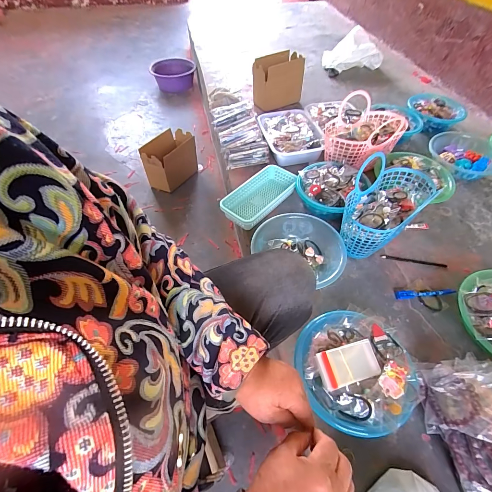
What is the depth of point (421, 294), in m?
0.696
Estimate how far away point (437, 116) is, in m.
1.129
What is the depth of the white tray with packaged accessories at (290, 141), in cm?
106.4
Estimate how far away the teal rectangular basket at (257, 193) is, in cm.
90.5
